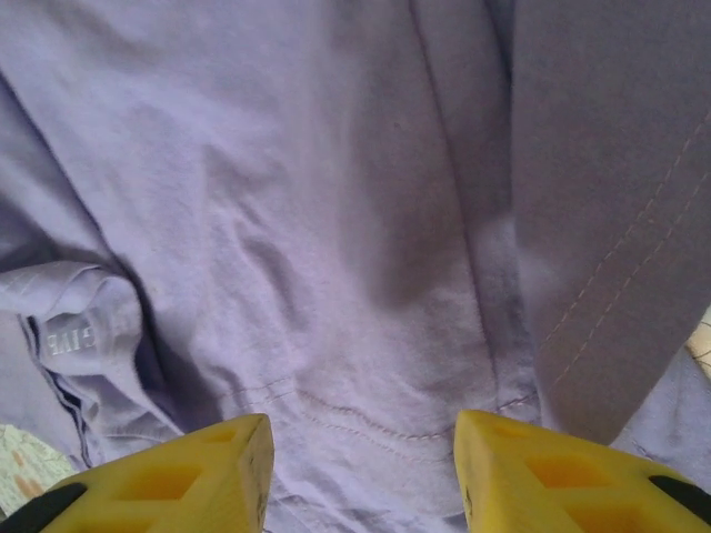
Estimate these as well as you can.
[request] How far does the hand need to go straight ahead to be even with the stitched hem seen at (366, 428) (inches)? Number only.
[reply] 2.0
[request] Determine whether the gripper is lined up with the stitched hem seen at (366, 428) to a tolerance of 1 inch. True or false?
[reply] false
